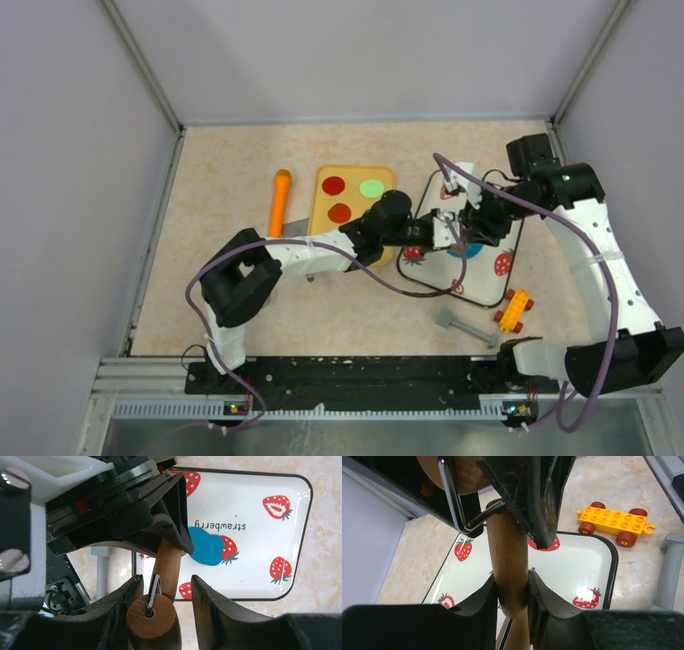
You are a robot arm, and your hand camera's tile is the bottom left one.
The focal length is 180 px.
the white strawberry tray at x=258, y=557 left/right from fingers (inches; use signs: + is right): 7.7
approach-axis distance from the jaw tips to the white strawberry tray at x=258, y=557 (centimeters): 16.0
